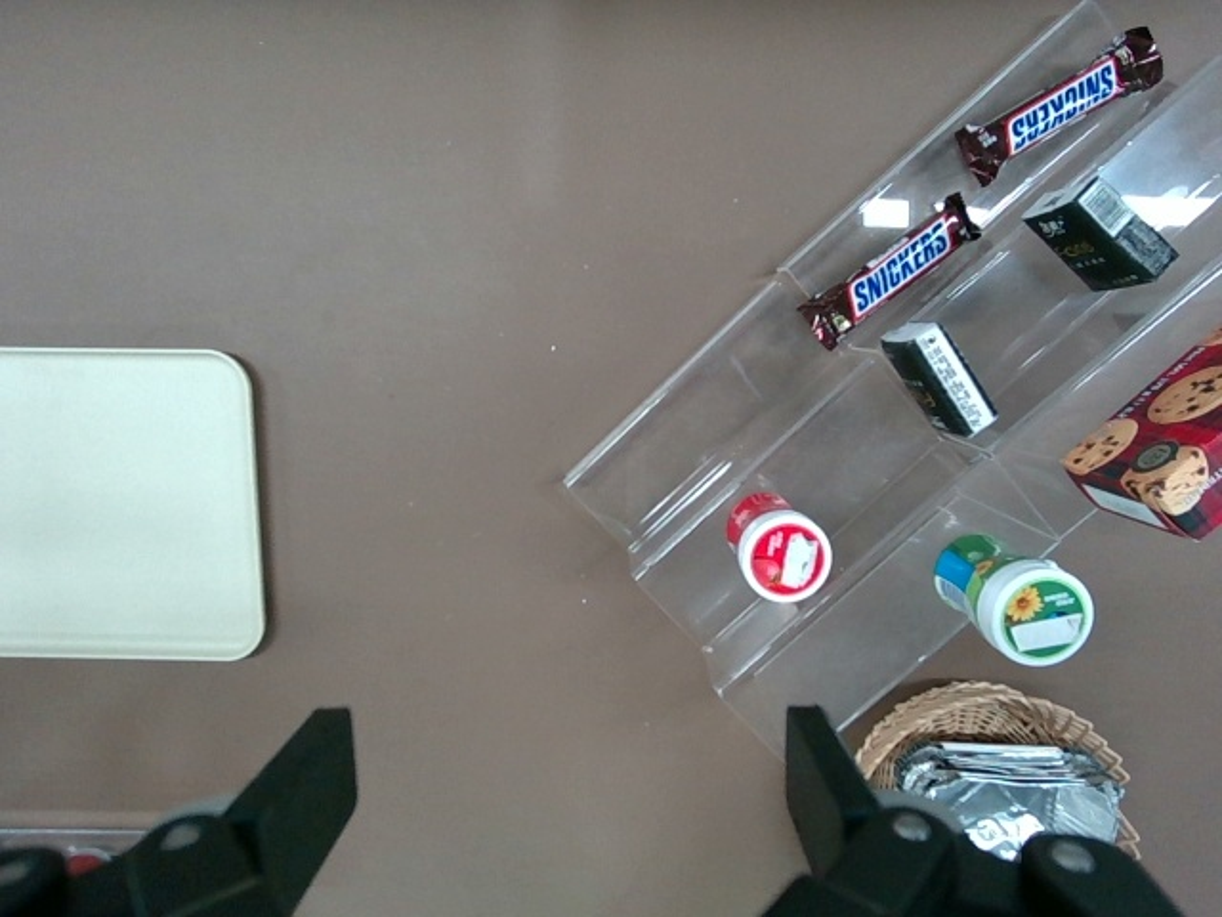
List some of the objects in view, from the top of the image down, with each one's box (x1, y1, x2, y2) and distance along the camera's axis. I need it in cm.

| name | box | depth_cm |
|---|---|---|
| chocolate candy bar | [798, 193, 981, 350] | 50.5 |
| small black box | [880, 323, 997, 437] | 43.4 |
| white red jar | [726, 493, 832, 602] | 40.5 |
| white green jar | [934, 535, 1094, 667] | 37.1 |
| wicker basket | [857, 682, 1140, 860] | 60.7 |

